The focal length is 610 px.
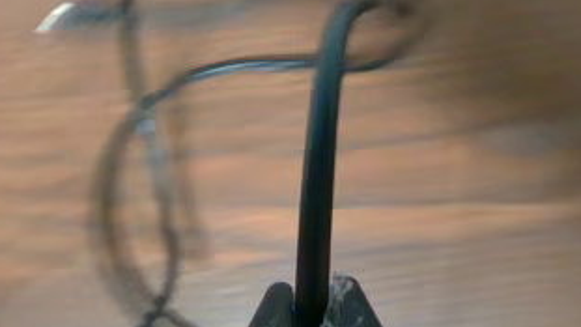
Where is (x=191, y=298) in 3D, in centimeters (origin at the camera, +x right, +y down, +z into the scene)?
(-4.6, 6.3, 29.0)

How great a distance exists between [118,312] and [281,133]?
11.6cm

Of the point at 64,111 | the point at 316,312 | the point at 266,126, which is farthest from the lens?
the point at 64,111

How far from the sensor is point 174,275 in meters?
0.294

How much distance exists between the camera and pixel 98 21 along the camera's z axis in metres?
0.322

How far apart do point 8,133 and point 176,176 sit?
0.320 feet

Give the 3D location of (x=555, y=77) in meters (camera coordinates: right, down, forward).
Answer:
(0.122, -0.040, 0.276)

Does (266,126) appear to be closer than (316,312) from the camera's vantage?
No

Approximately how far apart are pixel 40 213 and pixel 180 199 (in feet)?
0.244

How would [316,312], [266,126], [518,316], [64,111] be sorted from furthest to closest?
[64,111], [266,126], [518,316], [316,312]

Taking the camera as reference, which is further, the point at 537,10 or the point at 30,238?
the point at 30,238

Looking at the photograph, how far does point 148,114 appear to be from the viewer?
12.15 inches

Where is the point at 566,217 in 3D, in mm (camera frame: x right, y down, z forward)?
(122, 24, 266)

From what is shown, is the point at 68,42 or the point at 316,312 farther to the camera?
the point at 68,42

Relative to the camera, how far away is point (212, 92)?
0.304 m

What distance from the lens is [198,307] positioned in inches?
11.38

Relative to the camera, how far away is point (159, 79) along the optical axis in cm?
31.0

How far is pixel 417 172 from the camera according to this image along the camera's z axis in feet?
0.920

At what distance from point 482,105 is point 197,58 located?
14.3 centimetres

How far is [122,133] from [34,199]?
0.184ft

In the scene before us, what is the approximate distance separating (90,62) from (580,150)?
0.804 ft

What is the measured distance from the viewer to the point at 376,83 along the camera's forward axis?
11.42 inches

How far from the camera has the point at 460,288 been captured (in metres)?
0.270
